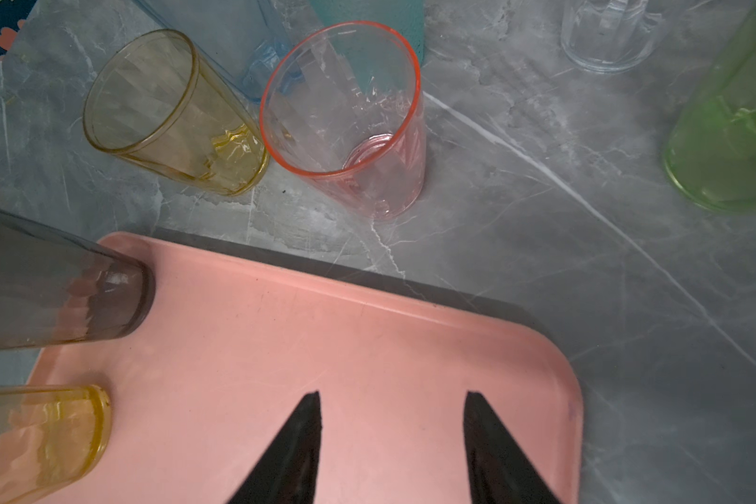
where's the tall green tumbler seen at (744, 147) from the tool tip, lateral vertical and depth
Options: left 15.3 cm / down 5.5 cm / forward 7.1 cm | left 15.3 cm / up 5.5 cm / forward 7.1 cm | right 15.3 cm / up 5.5 cm / forward 7.1 cm | right 15.3 cm / down 5.5 cm / forward 7.1 cm
Answer: right 15.3 cm / up 5.5 cm / forward 7.1 cm
so is the tray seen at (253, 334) left of the tool tip or what
Options: No | Yes
Answer: Yes
